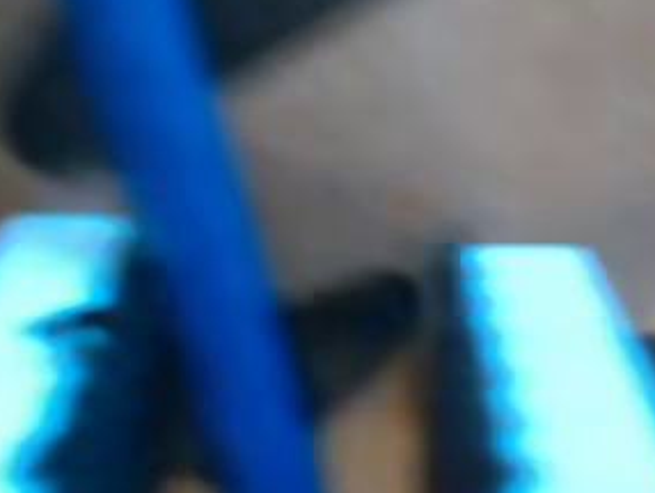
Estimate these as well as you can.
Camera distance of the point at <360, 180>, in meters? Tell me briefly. The point at <360, 180> appears at a camera distance of 0.10 m.
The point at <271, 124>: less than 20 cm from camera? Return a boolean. true
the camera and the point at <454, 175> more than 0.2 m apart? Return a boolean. false
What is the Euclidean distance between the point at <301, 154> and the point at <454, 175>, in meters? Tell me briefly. Going straight from the point at <301, 154> to the point at <454, 175> covers 0.01 m.
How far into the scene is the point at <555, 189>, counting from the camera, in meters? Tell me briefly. In this image, the depth of the point at <555, 189> is roughly 0.10 m.
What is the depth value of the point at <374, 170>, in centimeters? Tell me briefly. From the lens, the point at <374, 170> is about 10 cm away.
